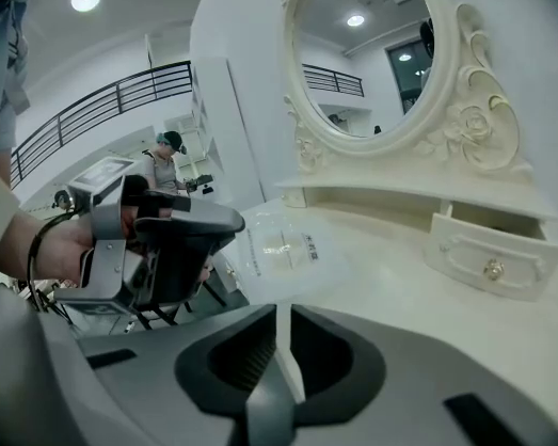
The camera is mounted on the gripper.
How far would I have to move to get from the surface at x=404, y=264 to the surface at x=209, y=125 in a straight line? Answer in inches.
51.8in
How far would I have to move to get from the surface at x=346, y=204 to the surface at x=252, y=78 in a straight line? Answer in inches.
35.2in
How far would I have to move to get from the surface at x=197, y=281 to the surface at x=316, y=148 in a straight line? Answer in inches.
20.9in
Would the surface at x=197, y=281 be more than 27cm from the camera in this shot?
no
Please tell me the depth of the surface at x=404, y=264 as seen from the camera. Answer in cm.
18.9cm
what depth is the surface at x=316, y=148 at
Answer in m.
0.518m
